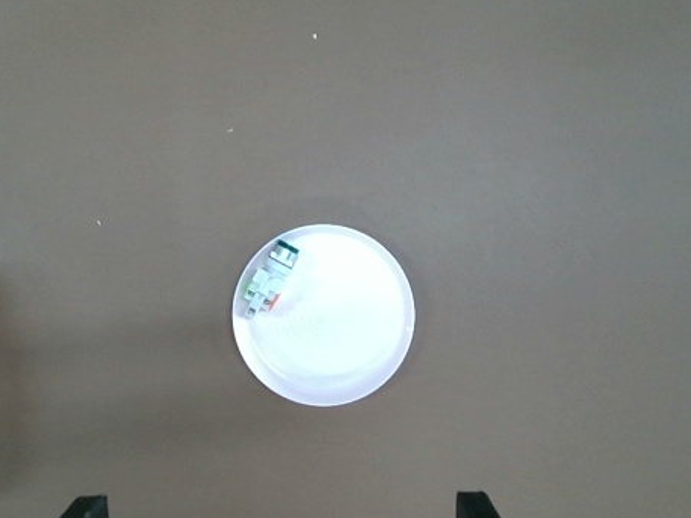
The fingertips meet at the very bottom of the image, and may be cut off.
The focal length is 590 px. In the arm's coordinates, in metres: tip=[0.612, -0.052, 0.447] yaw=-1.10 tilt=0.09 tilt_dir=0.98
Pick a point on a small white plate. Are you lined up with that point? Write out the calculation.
Small white plate: at (337, 334)
Where the gripper would land: (326, 330)
Error right in the image ≈ 0.012 m
Error up in the image ≈ -0.004 m
Image right, in the arm's axes = (cos(yaw), sin(yaw)) = (cos(-1.10), sin(-1.10)) = (0.454, -0.891)
Image up, in the arm's axes = (-sin(yaw), cos(yaw)) = (0.891, 0.454)
Move = error right · image right + error up · image up = 0.012 · (0.454, -0.891) + (-0.004) · (0.891, 0.454) = (0.002, -0.013) m
New position = tip + move = (0.612, -0.052) + (0.002, -0.013) = (0.614, -0.065) m
Length of the move = √(0.002² + (-0.013)²) = 0.013 m
Lined up (within 0.02 m)? 0.013 < 0.02, so yes
